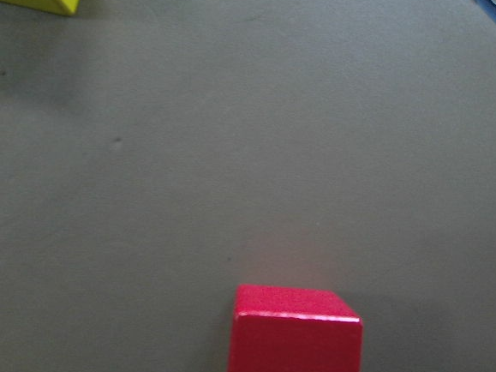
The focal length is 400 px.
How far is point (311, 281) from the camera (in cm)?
20.0
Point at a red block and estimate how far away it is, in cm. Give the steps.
Position in the image: (295, 337)
Endpoints: (231, 334), (360, 343)
Size in the image = √((360 − 231)² + (343 − 334)²) = 129 px
True size ≈ 4.9 cm
Depth = focal length × true size ÷ size in the image = 400 × 4.9 ÷ 129 = 15.2 cm
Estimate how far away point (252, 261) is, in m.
0.20
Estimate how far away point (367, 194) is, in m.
0.21
